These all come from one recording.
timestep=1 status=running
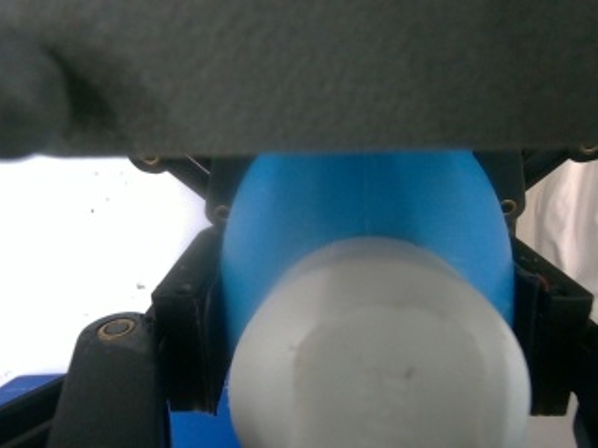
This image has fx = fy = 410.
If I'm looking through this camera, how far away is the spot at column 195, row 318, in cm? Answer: 7.4 centimetres.
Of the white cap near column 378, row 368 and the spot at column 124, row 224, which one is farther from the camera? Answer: The spot at column 124, row 224.
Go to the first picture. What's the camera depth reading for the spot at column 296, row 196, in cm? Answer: 7.6 centimetres.
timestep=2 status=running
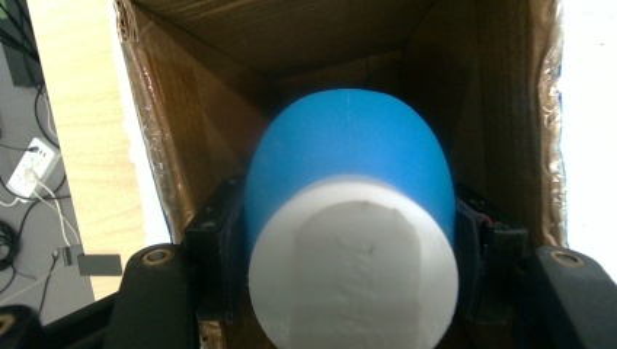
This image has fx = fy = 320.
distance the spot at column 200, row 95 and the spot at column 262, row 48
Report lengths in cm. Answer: 4.9 centimetres.
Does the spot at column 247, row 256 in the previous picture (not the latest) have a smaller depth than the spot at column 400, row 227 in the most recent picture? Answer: No.
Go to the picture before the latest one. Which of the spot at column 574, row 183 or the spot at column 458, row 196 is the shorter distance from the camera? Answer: The spot at column 458, row 196.
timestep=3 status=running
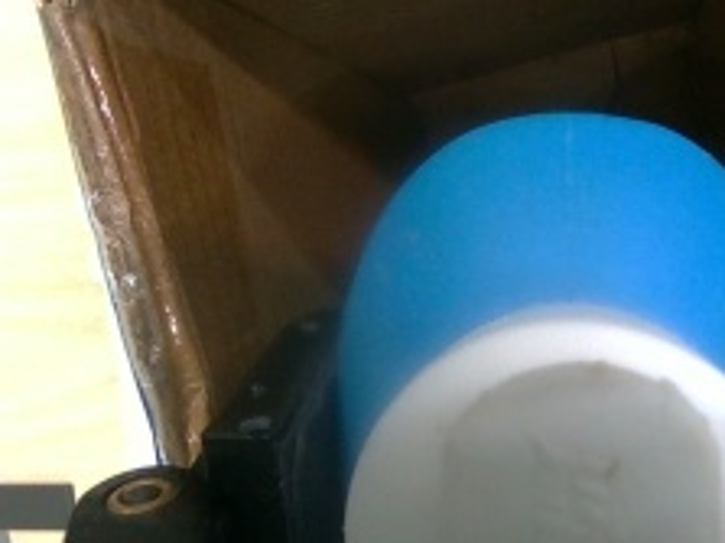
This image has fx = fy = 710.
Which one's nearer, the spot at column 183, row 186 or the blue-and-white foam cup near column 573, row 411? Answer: The blue-and-white foam cup near column 573, row 411.
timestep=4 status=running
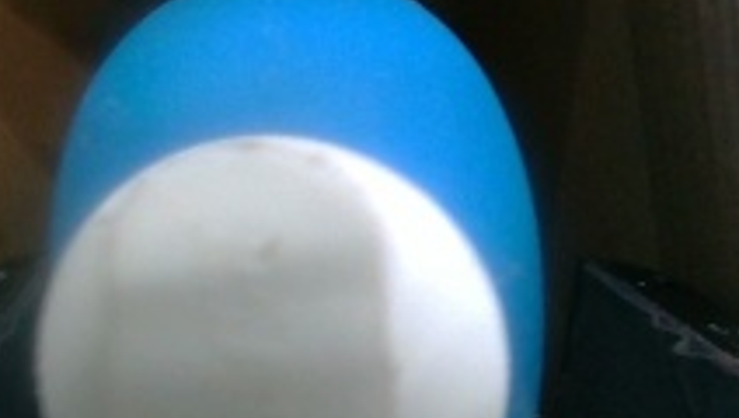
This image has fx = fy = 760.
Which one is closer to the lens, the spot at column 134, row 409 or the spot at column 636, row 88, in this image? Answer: The spot at column 134, row 409.
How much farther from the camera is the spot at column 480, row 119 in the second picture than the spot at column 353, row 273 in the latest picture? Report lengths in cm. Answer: 3.5 centimetres.
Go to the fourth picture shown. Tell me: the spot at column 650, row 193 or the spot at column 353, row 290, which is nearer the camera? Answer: The spot at column 353, row 290.
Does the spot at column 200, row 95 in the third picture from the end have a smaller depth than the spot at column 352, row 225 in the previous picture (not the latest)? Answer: Yes.
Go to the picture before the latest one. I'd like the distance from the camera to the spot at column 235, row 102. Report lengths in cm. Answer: 11.9 centimetres.
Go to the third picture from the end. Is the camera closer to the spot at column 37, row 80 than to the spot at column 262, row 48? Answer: No.
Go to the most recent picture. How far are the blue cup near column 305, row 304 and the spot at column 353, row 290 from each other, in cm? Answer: 0.4 centimetres.
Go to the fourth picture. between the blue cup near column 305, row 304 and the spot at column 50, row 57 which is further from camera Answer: The spot at column 50, row 57.
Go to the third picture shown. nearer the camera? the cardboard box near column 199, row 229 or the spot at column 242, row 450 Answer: The spot at column 242, row 450.
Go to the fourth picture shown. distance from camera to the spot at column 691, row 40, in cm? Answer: 9.2 centimetres.
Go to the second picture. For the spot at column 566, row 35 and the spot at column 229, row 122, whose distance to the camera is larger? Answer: The spot at column 566, row 35.
